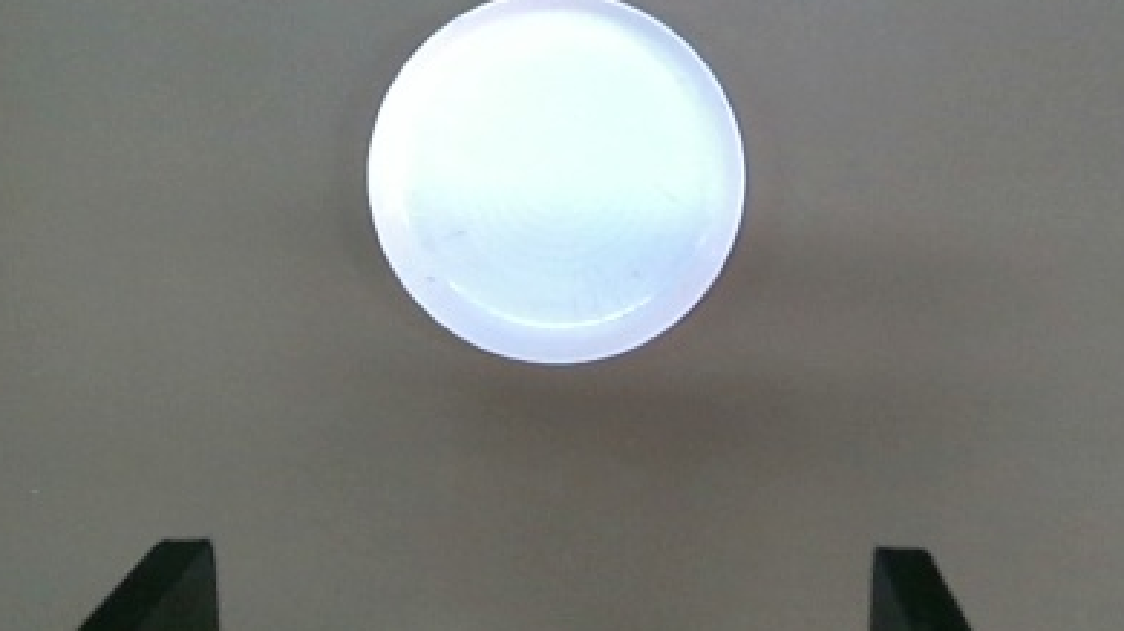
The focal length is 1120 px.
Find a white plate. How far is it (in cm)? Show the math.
Position in the image: (557, 171)
Opposite edges: (370, 177), (745, 177)
Size in pixels = 745 - 370 = 375 px
True size ≈ 18.6 cm
Depth = focal length · true size / size in pixels = 1120 · 18.6 / 375 = 55.6 cm
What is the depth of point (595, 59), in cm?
55.6
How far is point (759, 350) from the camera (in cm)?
57.9
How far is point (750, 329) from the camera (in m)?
0.58
